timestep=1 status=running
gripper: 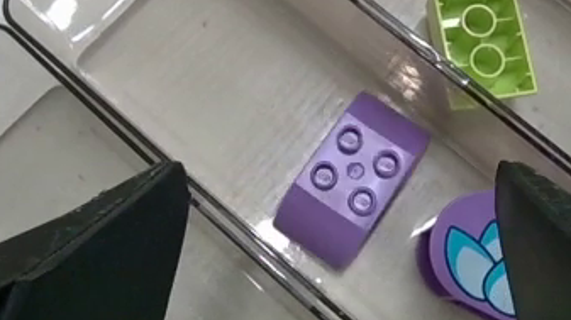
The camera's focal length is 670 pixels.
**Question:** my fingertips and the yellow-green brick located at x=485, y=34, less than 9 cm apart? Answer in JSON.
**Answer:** {"answer": false}

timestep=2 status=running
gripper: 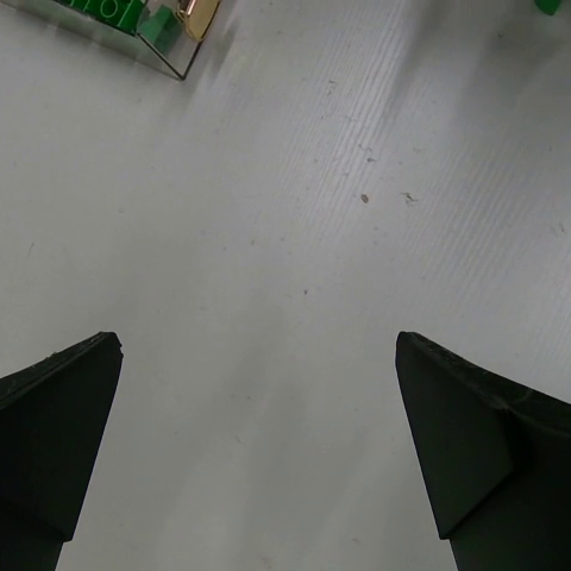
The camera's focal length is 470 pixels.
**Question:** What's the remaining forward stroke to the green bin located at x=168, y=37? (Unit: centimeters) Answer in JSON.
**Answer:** {"answer_cm": 22.9}

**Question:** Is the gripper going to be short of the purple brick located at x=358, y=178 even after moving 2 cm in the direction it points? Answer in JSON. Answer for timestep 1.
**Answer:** {"answer": true}

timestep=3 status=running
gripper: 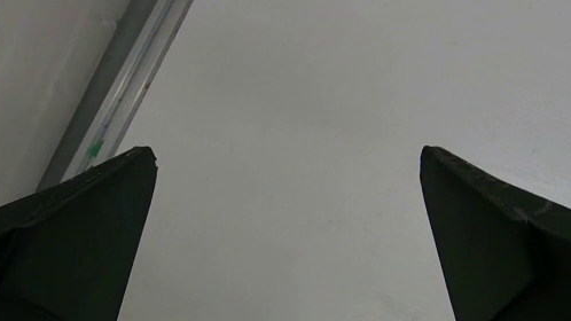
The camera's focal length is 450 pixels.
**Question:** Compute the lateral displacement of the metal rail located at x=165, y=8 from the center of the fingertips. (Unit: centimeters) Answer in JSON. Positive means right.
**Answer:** {"right_cm": -12.9}

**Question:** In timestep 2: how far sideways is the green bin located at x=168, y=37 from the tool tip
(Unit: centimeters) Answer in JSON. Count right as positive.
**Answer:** {"right_cm": -5.9}

